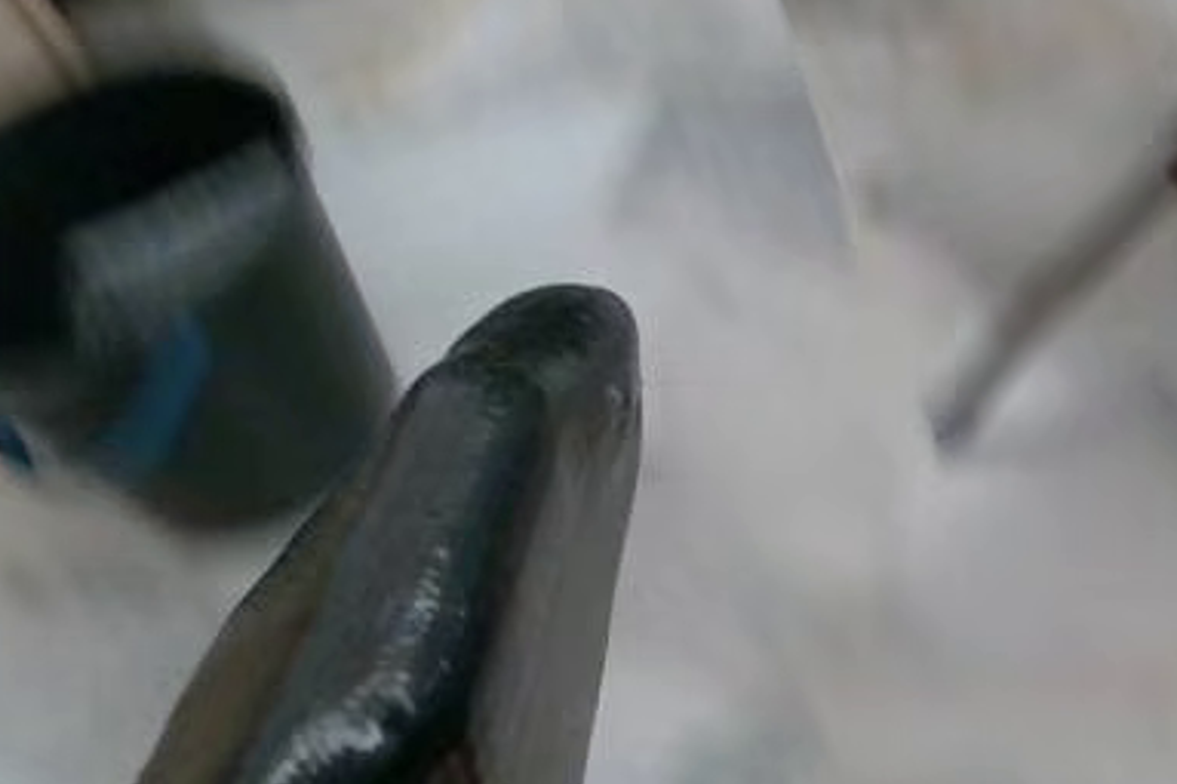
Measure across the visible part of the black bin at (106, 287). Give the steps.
Real size ≈ 32.1 cm
Opposite edges: (39, 109), (196, 523)
Apparent size = √((196 - 39)² + (523 - 109)²) = 443 px
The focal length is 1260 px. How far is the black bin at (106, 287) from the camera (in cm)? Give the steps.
Distance = focal length · real size / apparent size = 1260 · 32.1 / 443 = 91.3 cm
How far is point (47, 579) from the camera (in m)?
0.97
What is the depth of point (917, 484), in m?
0.94
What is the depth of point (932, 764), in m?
0.82
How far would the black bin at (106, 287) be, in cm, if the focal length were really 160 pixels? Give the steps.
Distance = focal length · real size / apparent size = 160 · 32.1 / 443 = 11.6 cm
